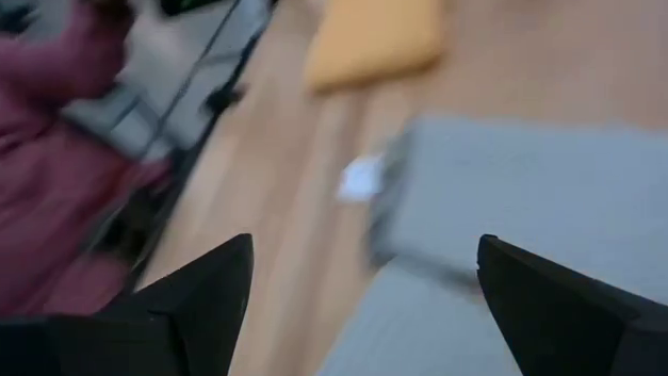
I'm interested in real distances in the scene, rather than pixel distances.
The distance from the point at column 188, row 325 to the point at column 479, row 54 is 0.31 m.
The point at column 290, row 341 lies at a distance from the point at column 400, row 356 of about 0.08 m.
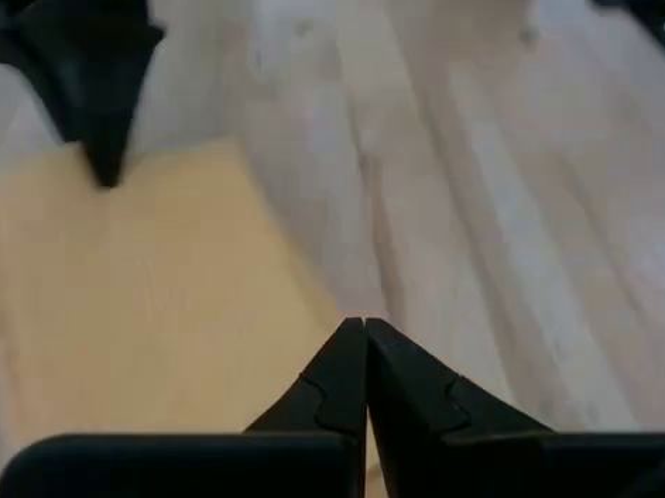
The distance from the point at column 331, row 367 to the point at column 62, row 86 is 0.20 m.
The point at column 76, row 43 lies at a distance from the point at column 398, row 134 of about 0.18 m.
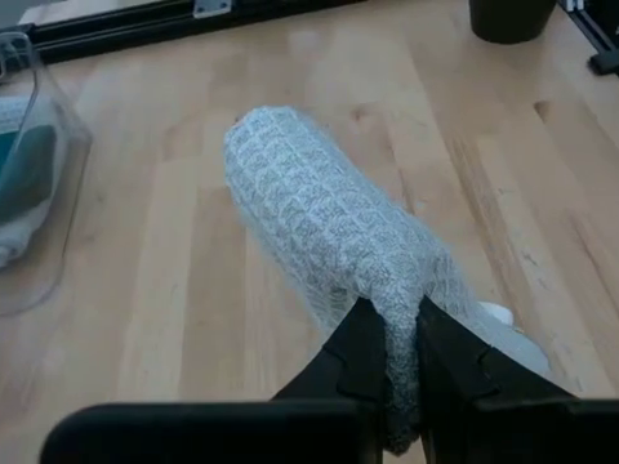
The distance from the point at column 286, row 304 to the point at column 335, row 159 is 0.21 m.
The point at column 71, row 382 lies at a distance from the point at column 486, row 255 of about 0.32 m.
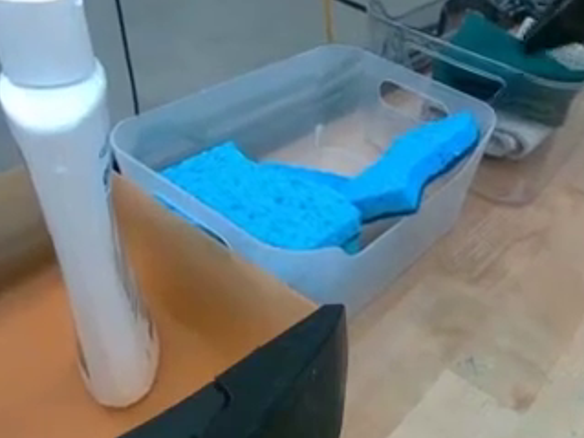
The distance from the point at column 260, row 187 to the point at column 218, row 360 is 0.09 m.
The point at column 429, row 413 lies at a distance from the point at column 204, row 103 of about 0.21 m.
